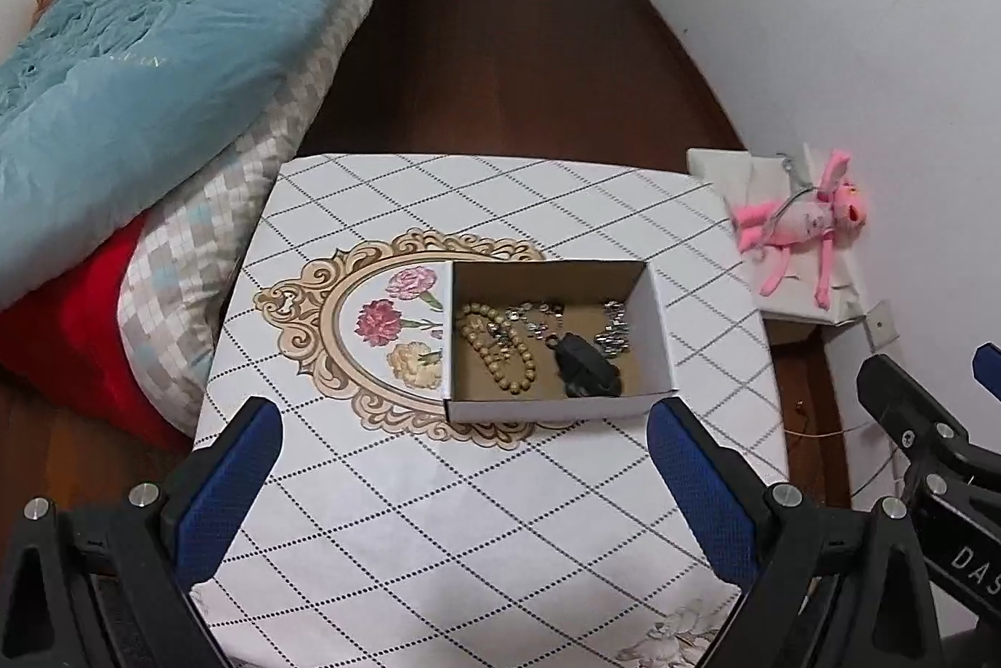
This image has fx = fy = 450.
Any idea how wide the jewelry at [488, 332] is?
1.6 in
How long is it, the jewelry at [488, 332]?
3.8 in
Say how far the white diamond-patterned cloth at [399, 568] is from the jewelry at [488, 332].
8.9 in
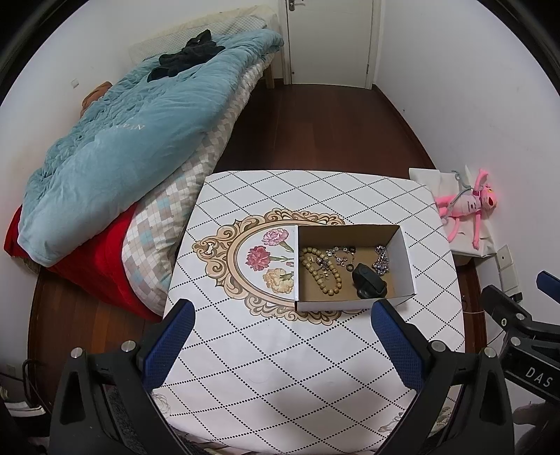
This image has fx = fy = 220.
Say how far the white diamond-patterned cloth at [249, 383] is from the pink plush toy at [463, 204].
37.3 in
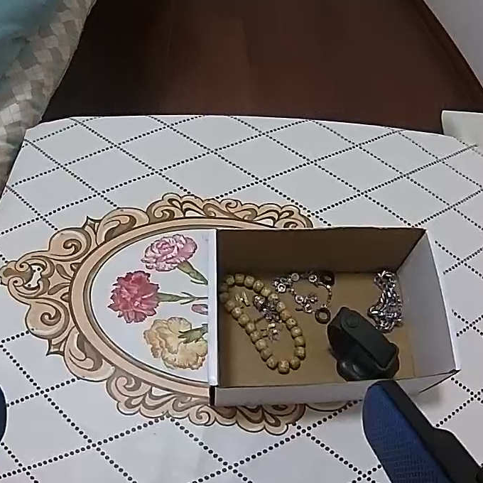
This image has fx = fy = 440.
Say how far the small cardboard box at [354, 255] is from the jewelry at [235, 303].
4.3 in
